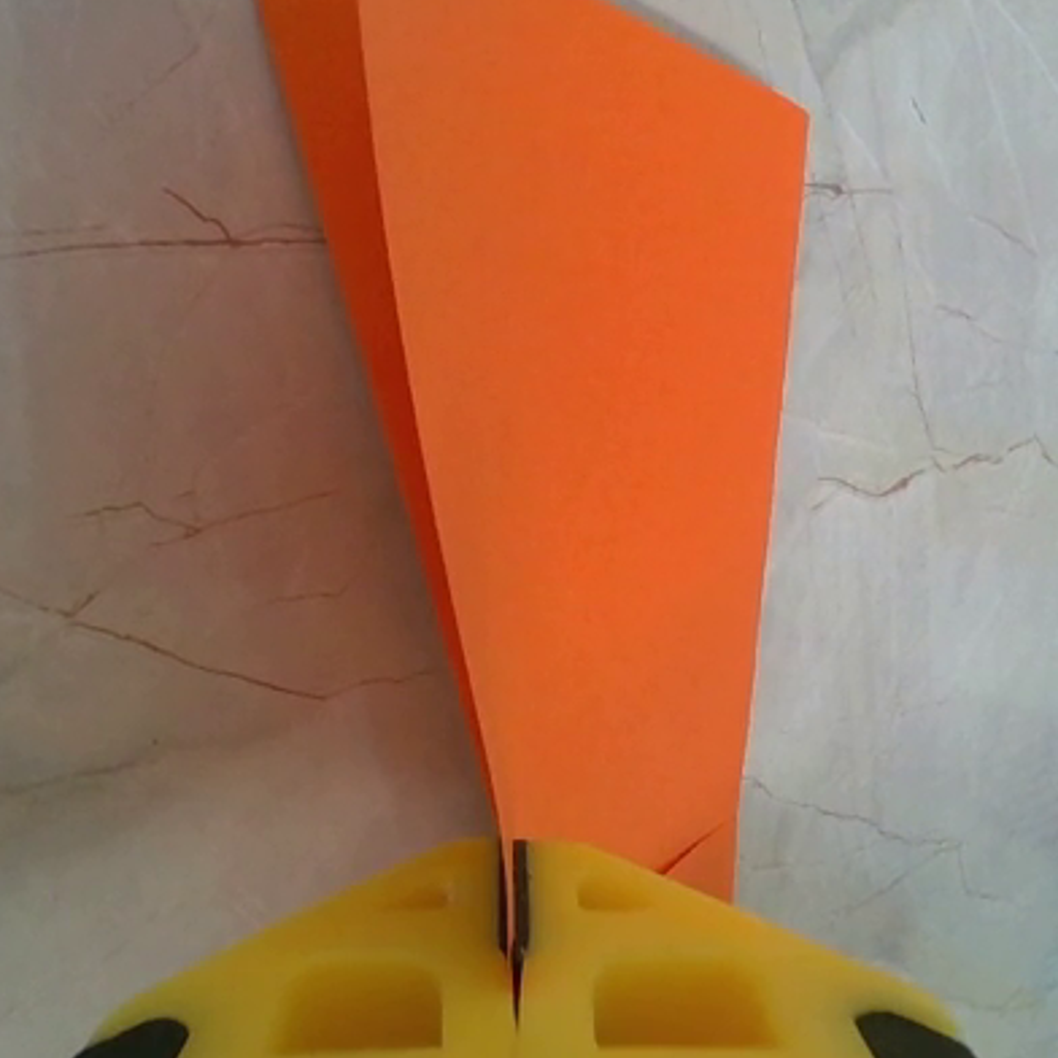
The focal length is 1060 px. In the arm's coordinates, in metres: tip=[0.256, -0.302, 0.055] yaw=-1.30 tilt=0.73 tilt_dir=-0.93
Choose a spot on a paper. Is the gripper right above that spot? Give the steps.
Paper: at (557, 192)
Where the gripper would land: (308, 759)
Gap right in the image ≈ 0.031 m
Gap up in the image ≈ 0.063 m
Image right, in the arm's axes = (cos(yaw), sin(yaw)) = (cos(-1.30), sin(-1.30)) = (0.267, -0.964)
Image up, in the arm's axes = (-sin(yaw), cos(yaw)) = (0.964, 0.267)
Move = gap right × image right + gap up × image up = 0.031 × (0.267, -0.964) + 0.063 × (0.964, 0.267) = (0.069, -0.013) m
Target = tip + move = (0.256, -0.302) + (0.069, -0.013) = (0.325, -0.315) m
Distance to move = √(0.069² + (-0.013)²) = 0.070 m
Lined up (within 0.02 m)? 0.070 ≥ 0.02, so no
